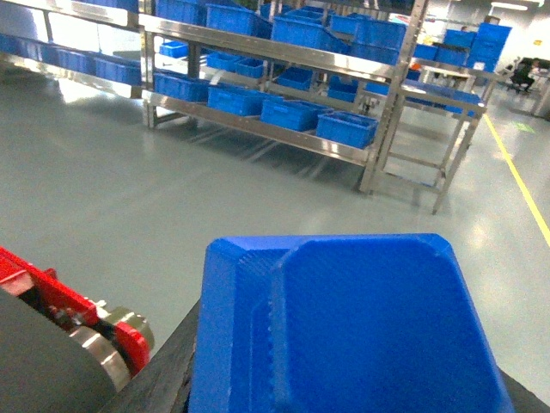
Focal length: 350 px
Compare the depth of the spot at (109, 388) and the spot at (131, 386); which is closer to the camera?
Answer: the spot at (131, 386)
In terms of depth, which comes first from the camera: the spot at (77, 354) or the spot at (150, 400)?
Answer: the spot at (150, 400)
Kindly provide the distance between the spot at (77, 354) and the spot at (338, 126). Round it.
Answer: 219 centimeters
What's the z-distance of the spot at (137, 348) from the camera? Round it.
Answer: 39 centimeters
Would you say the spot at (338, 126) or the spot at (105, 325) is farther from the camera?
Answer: the spot at (338, 126)
